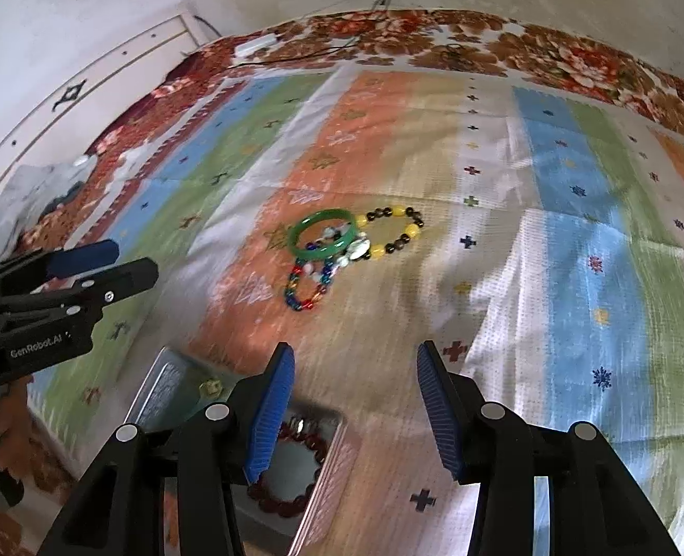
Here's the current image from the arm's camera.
Along the viewing direction, how far away is the surface at (x=383, y=333)?
Around 25.4 cm
Tell me the distance from the camera to the surface at (x=341, y=62).
Around 63.9 cm
If I'm looking through this camera, how far away is the surface at (x=175, y=312)?
Around 29.6 cm
Which of the surface at (x=594, y=212) and the surface at (x=269, y=9) is at the front, depth-wise?
The surface at (x=594, y=212)
Could you check which is nearer to the camera, the surface at (x=228, y=143) or the surface at (x=399, y=252)?
The surface at (x=399, y=252)
